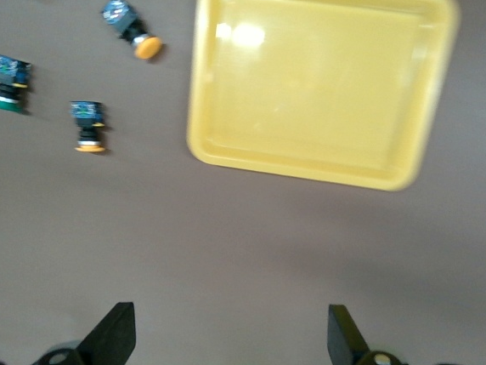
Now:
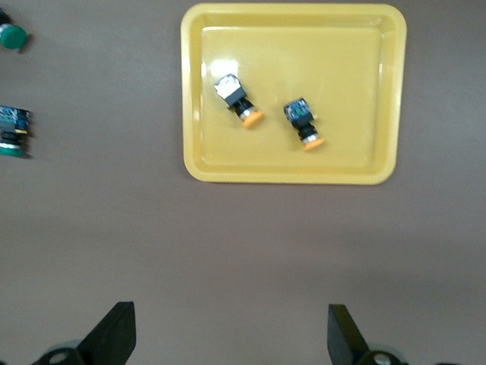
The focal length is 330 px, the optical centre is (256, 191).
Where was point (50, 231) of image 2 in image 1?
[44, 194]
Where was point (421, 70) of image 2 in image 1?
[462, 70]
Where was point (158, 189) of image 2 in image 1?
[158, 164]
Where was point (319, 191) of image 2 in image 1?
[328, 190]
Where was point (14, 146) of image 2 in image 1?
[11, 100]
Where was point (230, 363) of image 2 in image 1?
[213, 349]
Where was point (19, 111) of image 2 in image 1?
[19, 62]
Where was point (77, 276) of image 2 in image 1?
[68, 242]
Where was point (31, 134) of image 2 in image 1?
[31, 89]
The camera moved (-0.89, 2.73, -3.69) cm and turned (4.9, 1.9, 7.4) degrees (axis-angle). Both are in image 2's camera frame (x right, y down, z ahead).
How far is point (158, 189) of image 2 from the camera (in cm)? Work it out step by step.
Match in image 1: (158, 164)
Lens distortion: small
With the camera's turn undone = (158, 164) rotated by (-4.9, -1.9, -7.4) degrees = (145, 206)
Shift in y = 206 - 189 = 17 px
Pixels from centre = 206 - 191 = 15 px
Depth = (focal length * move down - pixels from centre * move ahead) / shift = (330 * 2.73 - 15 * (-3.69)) / 17 = (900.9 - (-55.35)) / 17 = 956.25 / 17 = 56.2 cm
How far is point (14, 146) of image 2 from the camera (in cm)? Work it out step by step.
Match in image 1: (11, 100)
Lens distortion: small
With the camera's turn undone = (11, 100) rotated by (-4.9, -1.9, -7.4) degrees = (-10, 161)
Shift in x = -10 - 14 = -24 px
Pixels from centre = -10 - 256 = -266 px
Depth = (focal length * move right - pixels from centre * move ahead) / shift = (330 * (-0.89) - (-266) * (-3.69)) / (-24) = (-293.7 - 981.54) / (-24) = -1275.24 / (-24) = 53.1 cm
